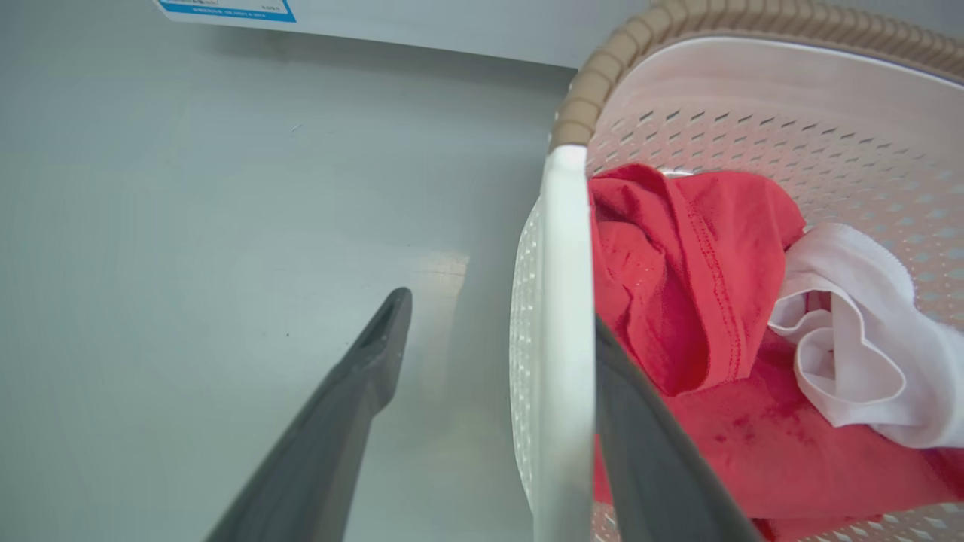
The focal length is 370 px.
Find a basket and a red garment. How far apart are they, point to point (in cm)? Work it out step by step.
Basket: pixel (801, 92), depth ≈ 14.6 cm
Red garment: pixel (694, 234), depth ≈ 17.3 cm
Difference in the image plane ≈ 6.4 cm
Depth difference = 17.3 − 14.6 = 2.7 cm
Total distance = √(difference in the image plane² + depth difference²) = √(6.4² + 2.7²) = 6.9 cm
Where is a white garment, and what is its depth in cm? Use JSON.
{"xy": [878, 362], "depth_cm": 16.7}
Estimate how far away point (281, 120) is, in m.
0.241
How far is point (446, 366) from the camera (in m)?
0.235
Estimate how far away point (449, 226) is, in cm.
25.0
